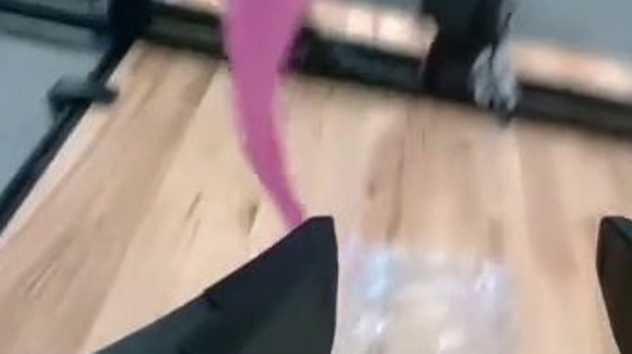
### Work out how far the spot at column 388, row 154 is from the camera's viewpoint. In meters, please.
0.624 m

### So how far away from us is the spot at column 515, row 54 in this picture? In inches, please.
30.6 in

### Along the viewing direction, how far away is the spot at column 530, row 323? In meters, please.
0.496 m

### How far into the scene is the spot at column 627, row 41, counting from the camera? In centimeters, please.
242.2 cm

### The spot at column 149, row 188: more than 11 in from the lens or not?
Yes

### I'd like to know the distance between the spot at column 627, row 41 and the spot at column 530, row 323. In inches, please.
94.0 in

